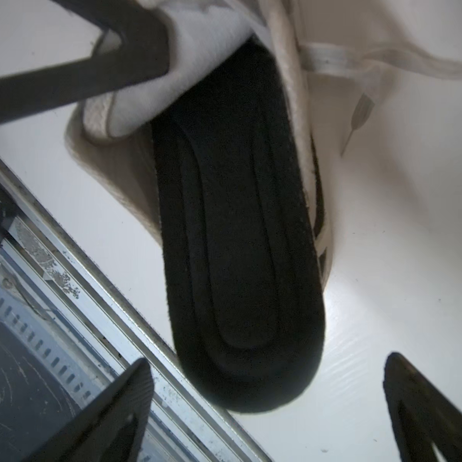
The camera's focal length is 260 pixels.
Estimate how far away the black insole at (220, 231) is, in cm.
10.4
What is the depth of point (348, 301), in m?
0.186
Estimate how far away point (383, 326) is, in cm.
18.5
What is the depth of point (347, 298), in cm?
18.6
